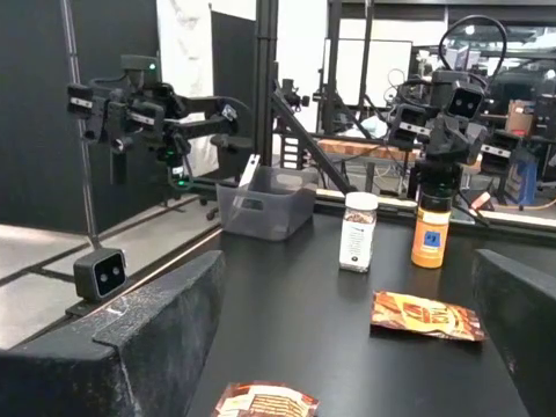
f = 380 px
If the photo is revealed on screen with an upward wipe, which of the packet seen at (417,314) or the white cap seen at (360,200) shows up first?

the packet

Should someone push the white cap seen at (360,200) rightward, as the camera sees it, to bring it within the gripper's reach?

no

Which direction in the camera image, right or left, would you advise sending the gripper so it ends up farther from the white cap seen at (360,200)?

left

